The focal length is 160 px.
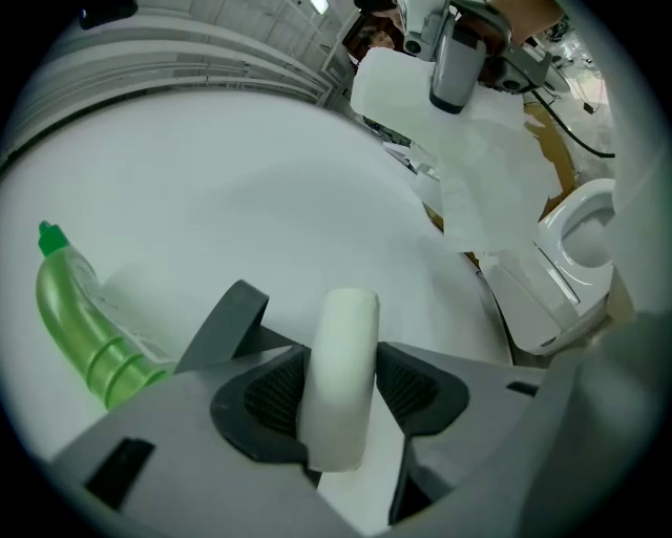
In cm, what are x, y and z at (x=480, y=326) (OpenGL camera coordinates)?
(47.4, -19.9, -40.2)

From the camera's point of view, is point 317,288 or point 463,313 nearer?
point 317,288

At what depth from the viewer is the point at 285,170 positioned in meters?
0.320

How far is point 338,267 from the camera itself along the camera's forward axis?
242 millimetres

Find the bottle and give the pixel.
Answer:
(78, 326)

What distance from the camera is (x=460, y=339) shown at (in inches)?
12.03

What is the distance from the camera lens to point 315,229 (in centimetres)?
26.2

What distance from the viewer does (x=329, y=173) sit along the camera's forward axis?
417 millimetres

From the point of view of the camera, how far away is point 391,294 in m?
0.266

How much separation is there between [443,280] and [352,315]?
44.2 cm

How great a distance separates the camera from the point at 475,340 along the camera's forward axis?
34.2 cm

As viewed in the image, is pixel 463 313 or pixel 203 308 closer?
pixel 203 308

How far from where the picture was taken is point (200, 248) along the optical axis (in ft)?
0.493

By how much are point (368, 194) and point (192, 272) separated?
1.557 feet

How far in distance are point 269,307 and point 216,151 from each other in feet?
1.175

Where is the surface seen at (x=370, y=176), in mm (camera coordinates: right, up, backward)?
(134, 380, -602)

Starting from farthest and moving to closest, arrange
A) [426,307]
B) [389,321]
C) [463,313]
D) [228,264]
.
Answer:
1. [463,313]
2. [426,307]
3. [389,321]
4. [228,264]

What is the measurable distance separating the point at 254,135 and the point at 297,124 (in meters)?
0.389
